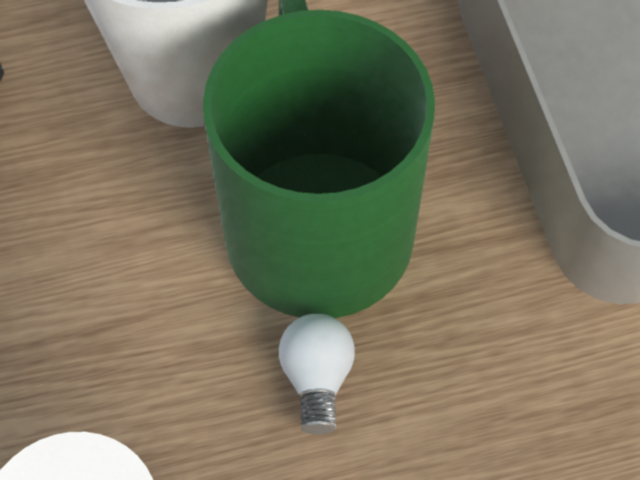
Determine the physical width of the bulb.
Answer:
2.3 cm
What's the biggest dimension of the bulb?
Answer:
4.5 cm
What distance separates the mug @ (x=319, y=138) from the bulb @ (x=317, y=367)?
Answer:
11.0 cm
